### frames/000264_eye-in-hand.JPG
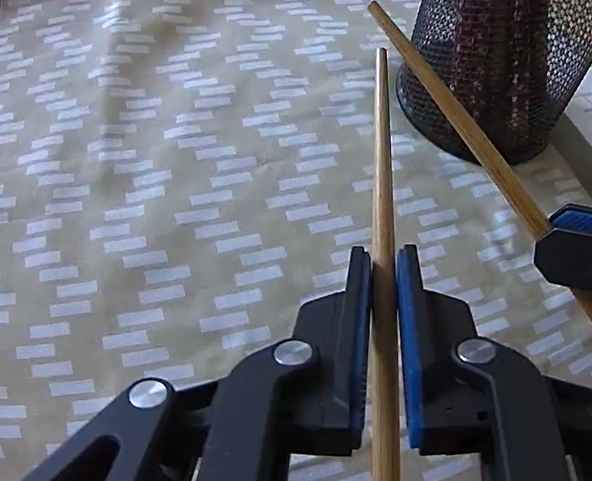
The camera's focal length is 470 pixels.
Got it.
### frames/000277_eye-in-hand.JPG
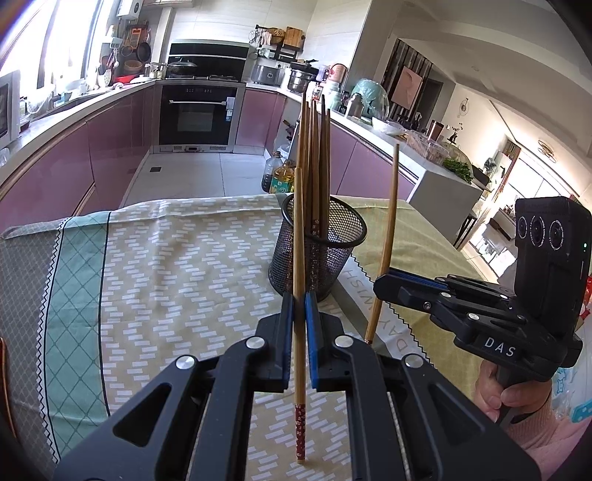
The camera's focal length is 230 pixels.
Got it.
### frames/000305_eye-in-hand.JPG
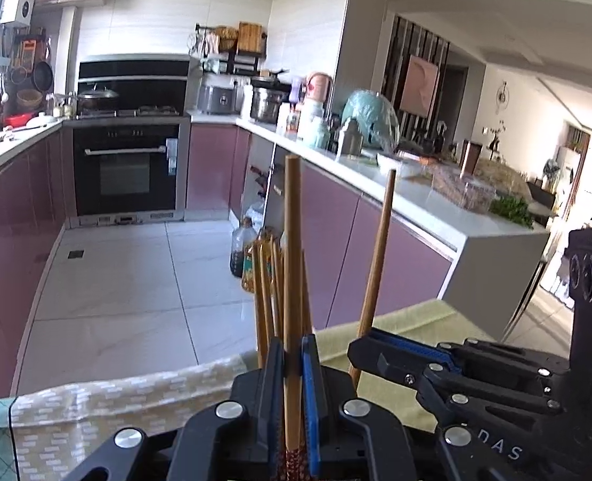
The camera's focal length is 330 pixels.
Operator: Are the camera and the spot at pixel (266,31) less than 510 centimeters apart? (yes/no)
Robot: yes
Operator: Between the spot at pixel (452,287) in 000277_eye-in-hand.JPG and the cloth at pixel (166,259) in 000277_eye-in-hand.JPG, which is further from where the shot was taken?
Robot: the cloth at pixel (166,259) in 000277_eye-in-hand.JPG
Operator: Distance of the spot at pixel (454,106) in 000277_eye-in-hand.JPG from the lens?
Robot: 316.1 centimeters
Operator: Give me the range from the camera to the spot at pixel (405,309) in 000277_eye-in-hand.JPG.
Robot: 27.8 centimeters
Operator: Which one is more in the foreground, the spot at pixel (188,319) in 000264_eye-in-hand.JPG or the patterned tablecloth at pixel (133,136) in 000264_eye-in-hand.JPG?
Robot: the spot at pixel (188,319) in 000264_eye-in-hand.JPG
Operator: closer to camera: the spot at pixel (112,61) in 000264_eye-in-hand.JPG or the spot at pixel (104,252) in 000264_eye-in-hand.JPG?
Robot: the spot at pixel (104,252) in 000264_eye-in-hand.JPG
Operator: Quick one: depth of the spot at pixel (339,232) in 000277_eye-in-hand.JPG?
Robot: 25.5 centimeters
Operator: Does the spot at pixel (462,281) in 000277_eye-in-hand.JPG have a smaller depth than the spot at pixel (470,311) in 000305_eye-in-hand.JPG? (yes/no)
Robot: yes
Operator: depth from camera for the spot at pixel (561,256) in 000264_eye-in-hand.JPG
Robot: 12.0 centimeters
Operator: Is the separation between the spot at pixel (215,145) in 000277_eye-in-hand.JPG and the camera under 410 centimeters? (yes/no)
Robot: yes
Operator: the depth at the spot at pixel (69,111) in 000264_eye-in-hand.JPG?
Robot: 18.9 centimeters
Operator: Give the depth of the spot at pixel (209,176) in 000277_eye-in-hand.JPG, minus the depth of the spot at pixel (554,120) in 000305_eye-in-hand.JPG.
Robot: -261.7 centimeters
